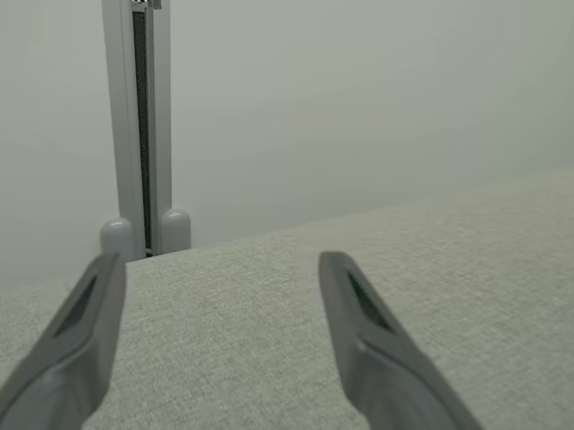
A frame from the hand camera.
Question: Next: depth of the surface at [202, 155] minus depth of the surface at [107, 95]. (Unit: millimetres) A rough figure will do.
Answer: 87

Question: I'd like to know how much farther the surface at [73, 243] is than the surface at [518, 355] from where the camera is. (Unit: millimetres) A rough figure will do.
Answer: 337

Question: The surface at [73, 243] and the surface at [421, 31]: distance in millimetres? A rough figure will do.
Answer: 535

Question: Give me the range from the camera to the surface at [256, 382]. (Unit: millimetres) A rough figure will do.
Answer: 181

